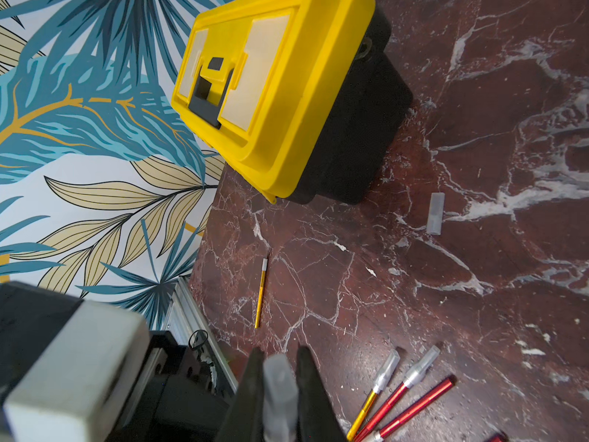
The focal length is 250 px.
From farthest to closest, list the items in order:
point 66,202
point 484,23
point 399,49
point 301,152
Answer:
point 66,202
point 399,49
point 484,23
point 301,152

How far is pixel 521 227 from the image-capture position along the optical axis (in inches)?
8.76

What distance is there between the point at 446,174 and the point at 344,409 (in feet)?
0.911

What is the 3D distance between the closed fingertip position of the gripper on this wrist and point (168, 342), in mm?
99

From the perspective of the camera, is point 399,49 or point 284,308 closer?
point 399,49

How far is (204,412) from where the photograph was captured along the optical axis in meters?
0.122

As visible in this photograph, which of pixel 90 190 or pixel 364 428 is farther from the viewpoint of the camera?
pixel 90 190

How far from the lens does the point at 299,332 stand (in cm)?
37.3

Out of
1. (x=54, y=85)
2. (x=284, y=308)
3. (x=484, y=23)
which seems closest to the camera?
(x=484, y=23)

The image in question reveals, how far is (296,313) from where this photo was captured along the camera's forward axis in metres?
0.383

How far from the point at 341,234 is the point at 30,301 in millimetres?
314

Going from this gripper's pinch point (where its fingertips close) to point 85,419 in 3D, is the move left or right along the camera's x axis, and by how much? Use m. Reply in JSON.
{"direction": "left", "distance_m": 0.046}

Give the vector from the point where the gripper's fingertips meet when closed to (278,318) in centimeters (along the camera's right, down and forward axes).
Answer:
(-2.3, 10.0, 31.3)

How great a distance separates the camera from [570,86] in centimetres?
21.4

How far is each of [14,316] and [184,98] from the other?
0.395 meters

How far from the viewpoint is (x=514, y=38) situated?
0.804 ft

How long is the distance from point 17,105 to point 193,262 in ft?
1.611

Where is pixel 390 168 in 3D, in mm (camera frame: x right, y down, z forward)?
(116, -60, 312)

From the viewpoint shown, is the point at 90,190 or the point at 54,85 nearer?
the point at 54,85

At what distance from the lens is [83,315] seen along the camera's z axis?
0.071m

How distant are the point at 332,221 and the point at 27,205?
604 mm

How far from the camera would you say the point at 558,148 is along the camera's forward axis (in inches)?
8.42

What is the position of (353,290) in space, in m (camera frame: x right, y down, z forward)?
(0.074, 0.082, 0.322)

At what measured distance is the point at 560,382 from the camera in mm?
196

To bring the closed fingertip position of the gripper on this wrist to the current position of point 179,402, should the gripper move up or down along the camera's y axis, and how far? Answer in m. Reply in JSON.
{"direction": "down", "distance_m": 0.036}

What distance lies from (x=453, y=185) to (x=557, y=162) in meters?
0.071

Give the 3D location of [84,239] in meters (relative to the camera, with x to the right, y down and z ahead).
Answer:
(-0.490, 0.040, 0.548)
